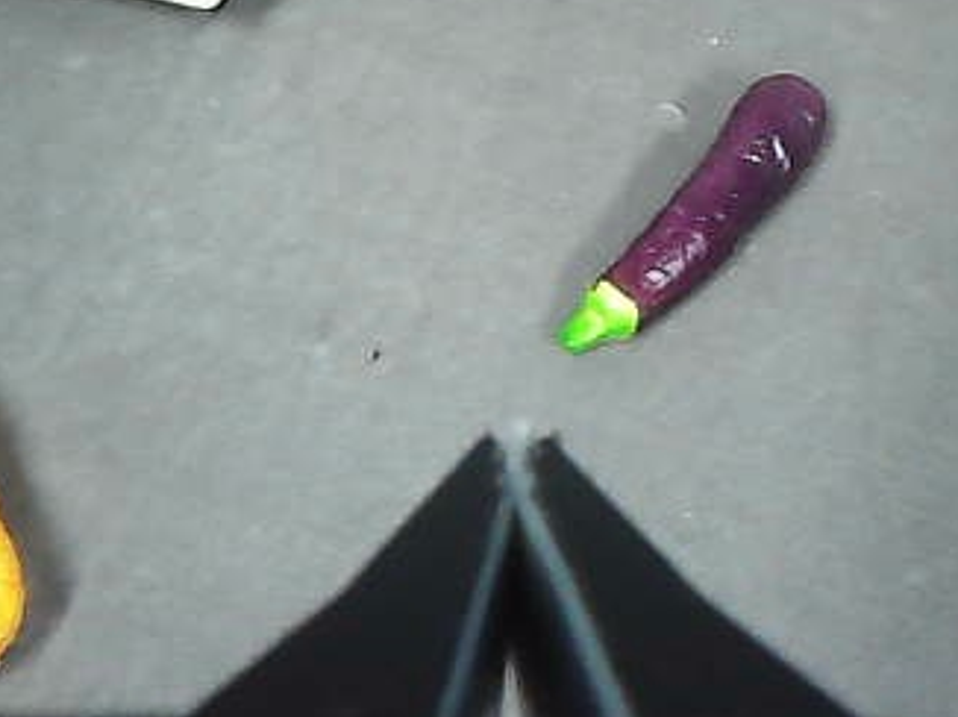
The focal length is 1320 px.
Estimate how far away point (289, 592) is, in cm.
48.4
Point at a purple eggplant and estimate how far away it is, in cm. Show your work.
Pixel: (706, 210)
Opposite edges: (668, 200), (733, 250)
Span in the image = √((733 - 668)² + (250 - 200)²) = 82 px
Actual span ≈ 3.5 cm
Distance from the camera = focal length · actual span / span in the image = 1320 · 3.5 / 82 = 56.3 cm
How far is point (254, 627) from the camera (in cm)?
47.7
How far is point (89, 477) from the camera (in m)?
0.502
